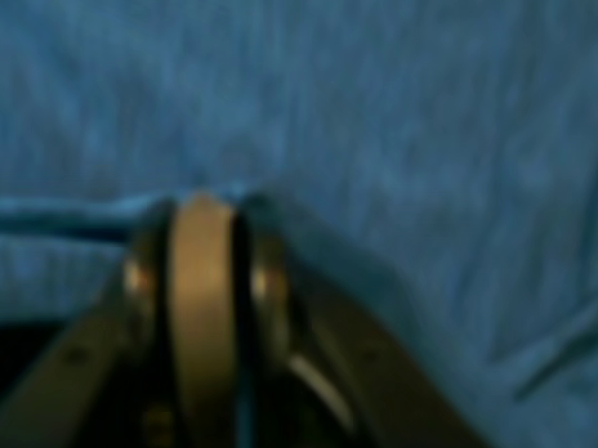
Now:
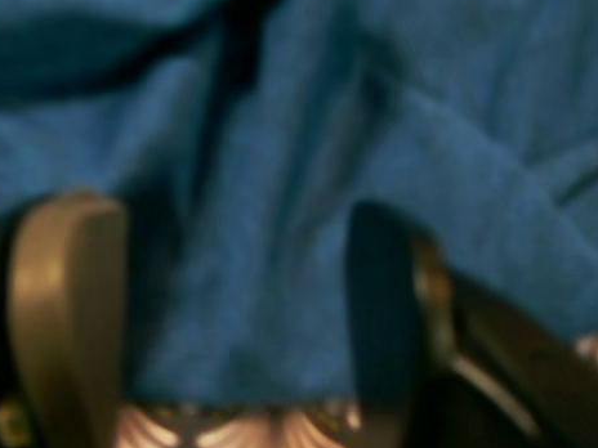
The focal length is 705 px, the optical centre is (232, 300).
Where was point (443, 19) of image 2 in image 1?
[413, 227]
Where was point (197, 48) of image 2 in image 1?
hidden
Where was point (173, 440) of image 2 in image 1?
out of view
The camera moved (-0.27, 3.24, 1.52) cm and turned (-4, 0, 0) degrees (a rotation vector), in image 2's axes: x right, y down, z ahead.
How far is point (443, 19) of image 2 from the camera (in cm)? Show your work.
In image 1: (413, 227)
Lens distortion: small
Corrected for the turn = (413, 227) rotated by (4, 0, 0) degrees = (415, 177)
Disparity in y = 177 - 19 = 158 px
Pixels from centre = 177 - 300 = -123 px
Depth = (focal length * move down - pixels from centre * move ahead) / disparity = (705 * 3.24 - (-123) * 1.52) / 158 = (2284.2 - (-186.96)) / 158 = 2471.16 / 158 = 15.6 cm
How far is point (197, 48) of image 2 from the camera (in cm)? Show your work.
In image 1: hidden, so can't triangulate
Depth ~ 15.3 cm
